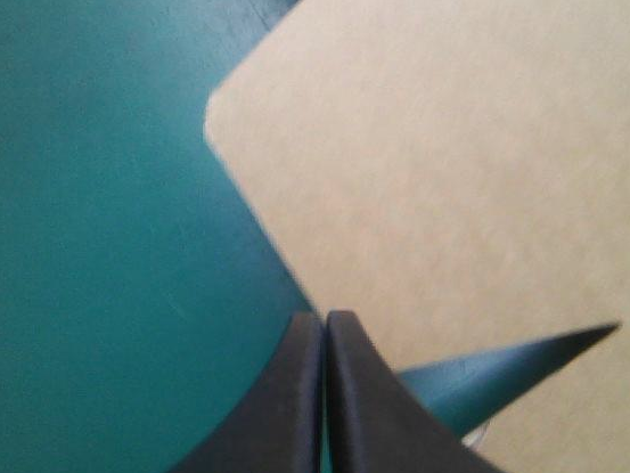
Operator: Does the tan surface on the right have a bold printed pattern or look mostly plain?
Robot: It looks mostly plain, with no bold printed pattern.
Operator: I'd like the distance from the camera to the surface at (176, 214). I need it in cm.
Robot: About 26.3cm
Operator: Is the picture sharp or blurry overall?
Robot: Somewhat blurry and soft
Operator: What's the camera's distance to the surface at (162, 350) (cm)?
Robot: About 25.6cm
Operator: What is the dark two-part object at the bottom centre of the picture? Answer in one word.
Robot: Gripper
Operator: Say the depth of the point seen at (72, 245). I need it in cm.
Robot: About 26.4cm
